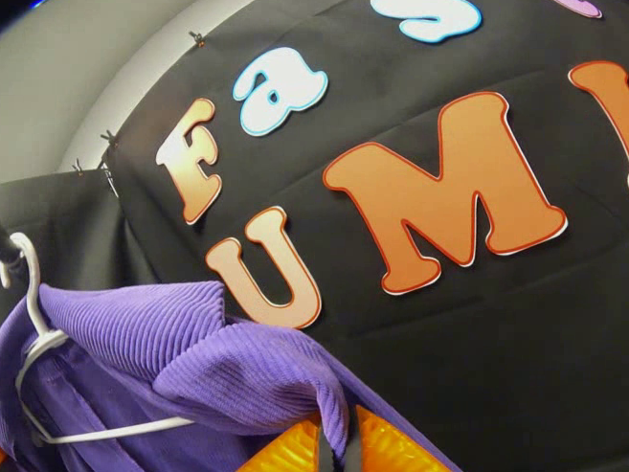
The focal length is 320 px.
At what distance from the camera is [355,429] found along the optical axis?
0.098 m

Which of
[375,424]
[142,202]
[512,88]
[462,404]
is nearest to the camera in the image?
[375,424]

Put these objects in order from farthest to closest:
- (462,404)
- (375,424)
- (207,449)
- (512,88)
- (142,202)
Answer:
(142,202)
(462,404)
(512,88)
(207,449)
(375,424)

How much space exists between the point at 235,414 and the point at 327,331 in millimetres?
611

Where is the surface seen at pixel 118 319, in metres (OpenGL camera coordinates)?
(-0.100, -0.043, -0.126)

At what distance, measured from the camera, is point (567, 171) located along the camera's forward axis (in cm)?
39.9

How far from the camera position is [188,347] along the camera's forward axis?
4.64 inches

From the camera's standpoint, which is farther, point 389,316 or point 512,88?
point 389,316

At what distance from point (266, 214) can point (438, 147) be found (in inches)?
15.37

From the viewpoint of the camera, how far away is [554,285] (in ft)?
1.458

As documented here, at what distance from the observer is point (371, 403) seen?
118 mm

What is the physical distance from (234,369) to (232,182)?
0.675 meters

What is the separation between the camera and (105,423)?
140 mm

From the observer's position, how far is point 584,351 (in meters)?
0.416

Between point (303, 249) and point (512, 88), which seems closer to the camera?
point (512, 88)

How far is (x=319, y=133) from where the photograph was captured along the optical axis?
1.982 ft

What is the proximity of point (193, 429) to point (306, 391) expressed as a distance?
5.06 inches

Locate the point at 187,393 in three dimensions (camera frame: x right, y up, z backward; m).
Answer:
(-0.057, -0.075, -0.108)

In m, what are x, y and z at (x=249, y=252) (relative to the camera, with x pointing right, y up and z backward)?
(-0.159, -0.042, -0.734)

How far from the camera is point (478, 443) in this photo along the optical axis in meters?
0.570

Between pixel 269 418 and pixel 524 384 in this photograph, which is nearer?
pixel 269 418

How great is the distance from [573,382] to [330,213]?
0.716m

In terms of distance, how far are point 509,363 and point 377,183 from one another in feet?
1.688
